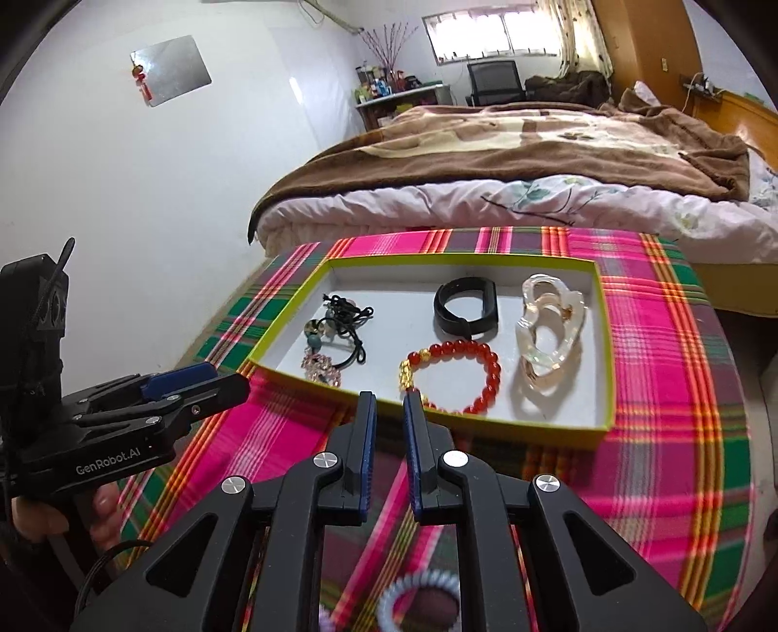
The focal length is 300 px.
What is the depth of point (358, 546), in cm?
14.6
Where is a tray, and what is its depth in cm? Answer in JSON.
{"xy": [574, 415], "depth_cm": 16.0}
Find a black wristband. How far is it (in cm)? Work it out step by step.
Location: (455, 325)
Edge pixels: (434, 311), (497, 305)
Size in pixels = sqrt((497 - 434)^2 + (311 - 305)^2) = 63 px
Physical size ≈ 5.2 cm
Distance from the camera = focal length * physical size / size in pixels = 300 * 5.2 / 63 = 24.8 cm
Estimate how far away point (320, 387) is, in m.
0.21
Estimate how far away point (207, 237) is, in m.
1.23
